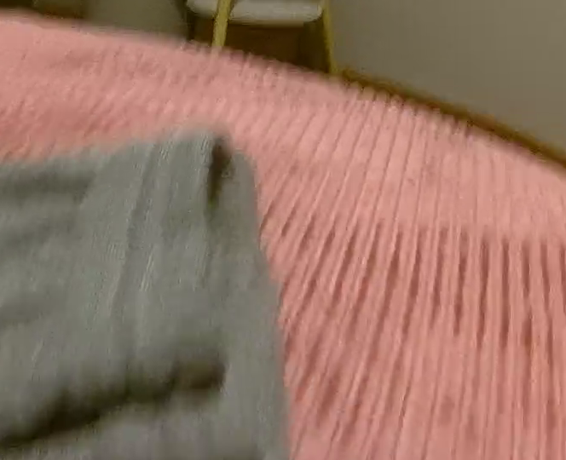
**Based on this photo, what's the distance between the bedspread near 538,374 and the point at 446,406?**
roughly 0.060 meters

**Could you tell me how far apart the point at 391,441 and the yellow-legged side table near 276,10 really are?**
roughly 1.681 meters

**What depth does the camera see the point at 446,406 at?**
roughly 0.268 meters

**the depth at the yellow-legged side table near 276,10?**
roughly 1.765 meters

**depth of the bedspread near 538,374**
roughly 0.292 meters

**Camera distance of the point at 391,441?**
roughly 0.247 meters

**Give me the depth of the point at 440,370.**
roughly 0.286 meters

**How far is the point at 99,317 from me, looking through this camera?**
roughly 0.187 meters

